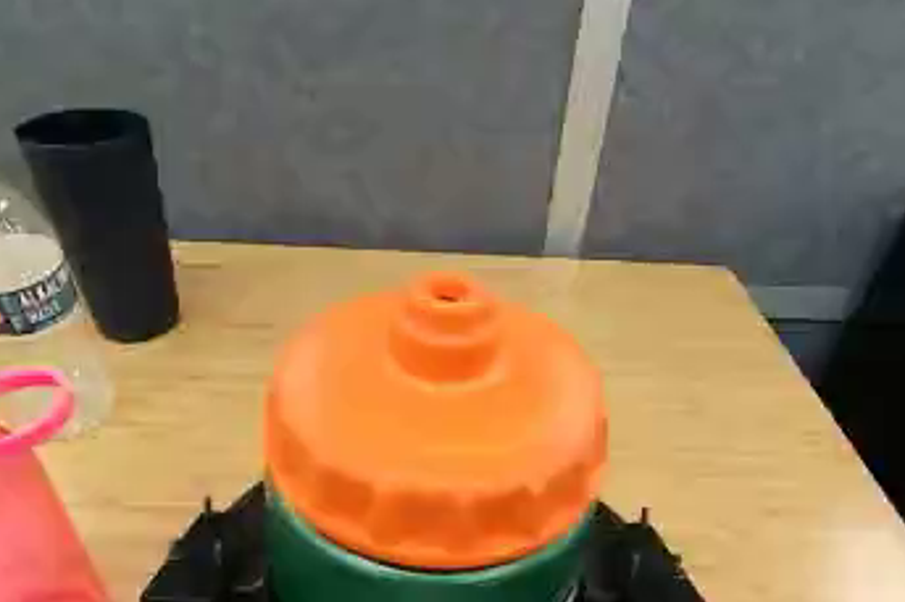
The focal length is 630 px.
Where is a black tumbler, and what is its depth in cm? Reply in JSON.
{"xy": [88, 156], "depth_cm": 42.3}
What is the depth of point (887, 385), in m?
0.659
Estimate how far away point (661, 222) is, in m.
0.673
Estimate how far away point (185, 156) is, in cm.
64.4
